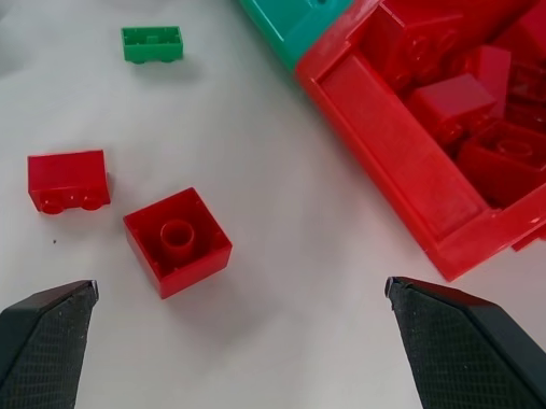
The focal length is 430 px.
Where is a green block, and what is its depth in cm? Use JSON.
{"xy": [145, 43], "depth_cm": 22.4}
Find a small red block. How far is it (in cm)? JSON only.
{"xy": [451, 108], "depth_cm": 17.8}
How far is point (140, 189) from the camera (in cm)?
20.1
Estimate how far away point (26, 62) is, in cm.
22.7
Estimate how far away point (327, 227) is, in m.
0.201
